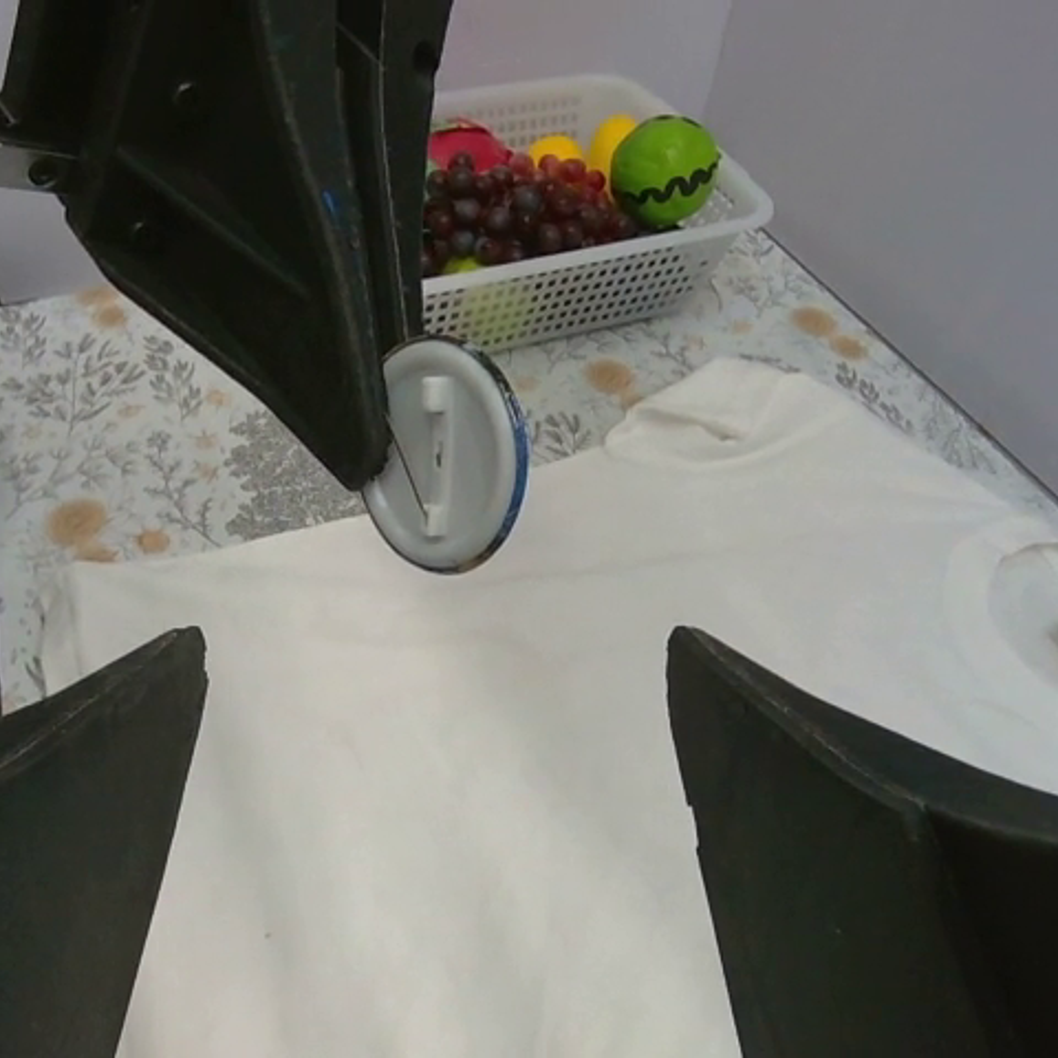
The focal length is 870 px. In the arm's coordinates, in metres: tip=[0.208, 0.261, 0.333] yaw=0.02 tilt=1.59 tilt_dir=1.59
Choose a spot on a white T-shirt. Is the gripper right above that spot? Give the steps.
White T-shirt: pixel (433, 854)
Where the gripper would land: (415, 1041)
Gap right in the picture ≈ 0.007 m
Gap up in the picture ≈ 0.085 m
Picture right, in the arm's axes = (cos(yaw), sin(yaw)) = (cos(0.02), sin(0.02)) = (1.000, 0.020)
Picture up, in the arm's axes = (-sin(yaw), cos(yaw)) = (-0.020, 1.000)
Move = gap right × picture right + gap up × picture up = 0.007 × (1.000, 0.020) + 0.085 × (-0.020, 1.000) = (0.005, 0.085) m
Goal = tip + move = (0.208, 0.261) + (0.005, 0.085) = (0.213, 0.346) m
Distance to move = √(0.005² + 0.085²) = 0.085 m
Lined up (within 0.02 m)? 0.085 ≥ 0.02, so no
